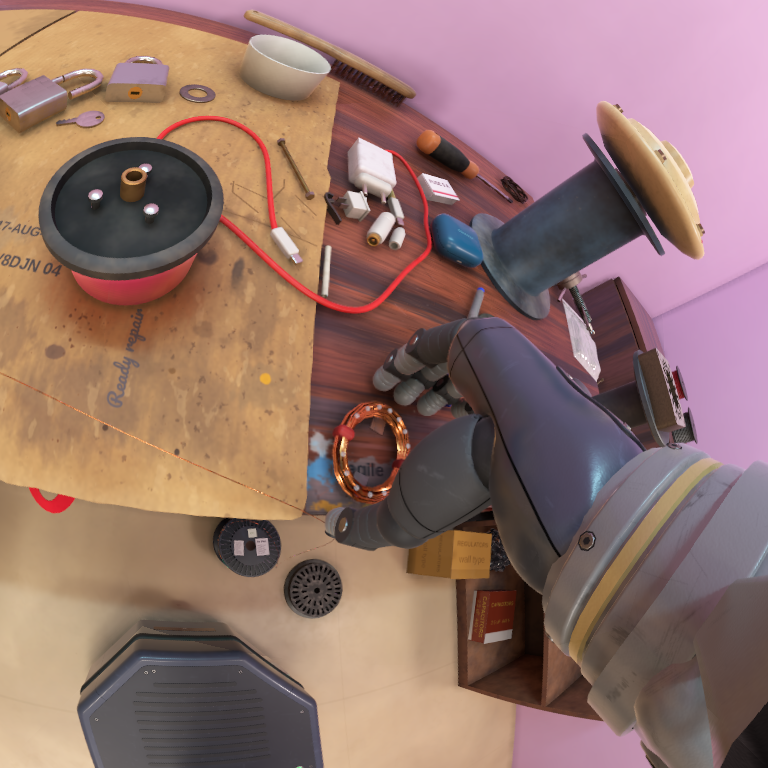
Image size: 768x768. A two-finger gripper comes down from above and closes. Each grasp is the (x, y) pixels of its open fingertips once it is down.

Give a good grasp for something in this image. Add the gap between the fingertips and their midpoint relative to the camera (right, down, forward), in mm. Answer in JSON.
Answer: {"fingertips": [[424, 232], [479, 267]], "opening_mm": 73, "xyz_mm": [66, -127, 322]}

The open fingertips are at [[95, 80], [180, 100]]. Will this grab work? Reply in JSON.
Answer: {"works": true}

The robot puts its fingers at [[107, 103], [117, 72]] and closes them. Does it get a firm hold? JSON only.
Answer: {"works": true}

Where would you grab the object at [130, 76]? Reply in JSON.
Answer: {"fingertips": [[97, 86], [176, 89]]}

